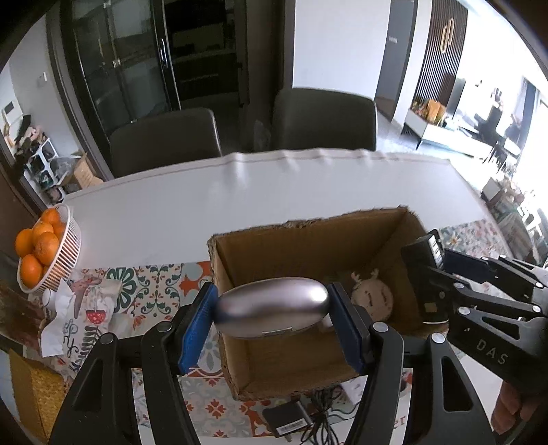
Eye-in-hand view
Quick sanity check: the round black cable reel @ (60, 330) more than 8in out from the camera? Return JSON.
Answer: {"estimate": null}
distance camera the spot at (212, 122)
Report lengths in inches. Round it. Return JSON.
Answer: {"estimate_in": 19}
